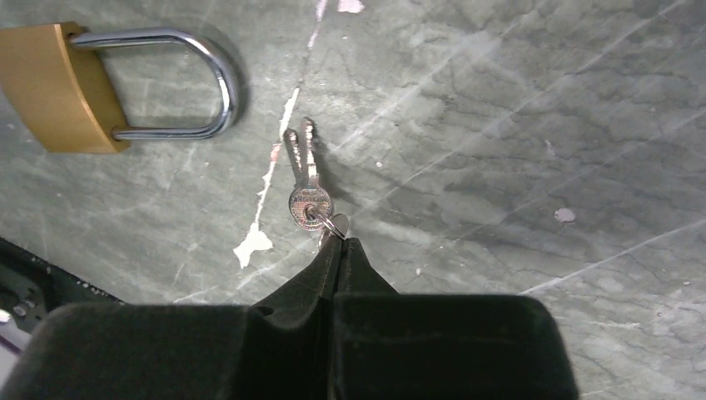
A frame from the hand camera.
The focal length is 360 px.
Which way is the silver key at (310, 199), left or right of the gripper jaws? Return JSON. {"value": "left"}
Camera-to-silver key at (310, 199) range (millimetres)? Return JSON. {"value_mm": 152}
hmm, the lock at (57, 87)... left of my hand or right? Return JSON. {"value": "left"}
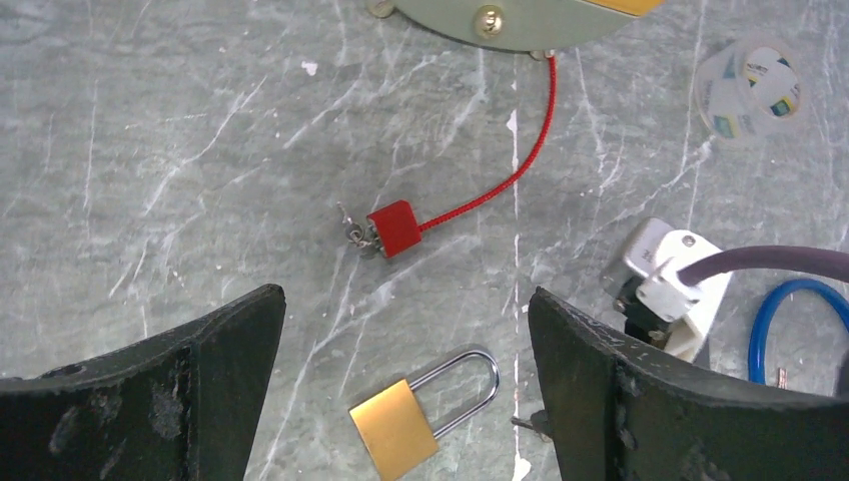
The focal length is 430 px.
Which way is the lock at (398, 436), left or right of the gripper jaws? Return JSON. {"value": "left"}
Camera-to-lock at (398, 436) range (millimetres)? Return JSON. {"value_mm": 298}
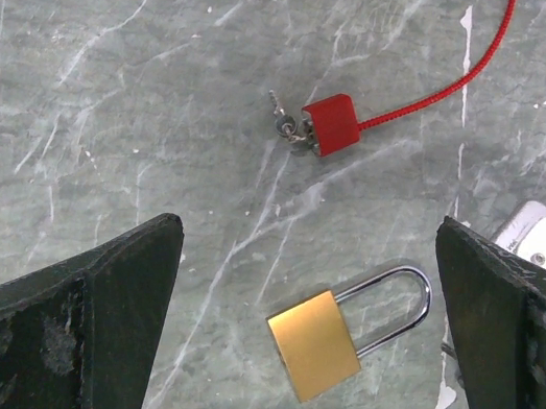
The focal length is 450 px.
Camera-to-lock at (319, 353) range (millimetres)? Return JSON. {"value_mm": 283}
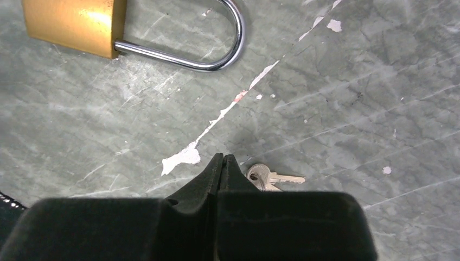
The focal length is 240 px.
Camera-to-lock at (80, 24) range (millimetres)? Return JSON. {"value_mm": 123}
